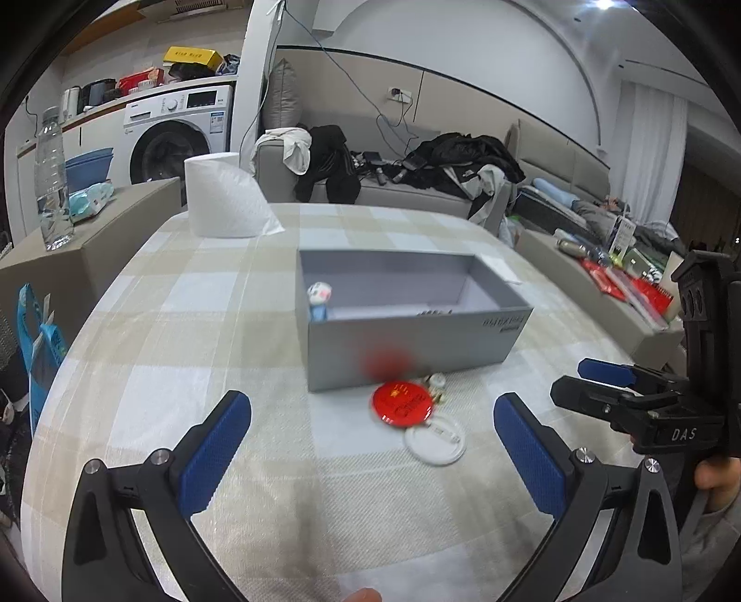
How about the red badge, does it exceed 0.06 metres across? (yes/no)
Answer: no
How far is the red badge from where the picture was taken? Report lengths in meters. Just the number.
Answer: 0.185
How much distance separates the camera from the grey box? Report lengths in meters. Just the number.
Answer: 0.172
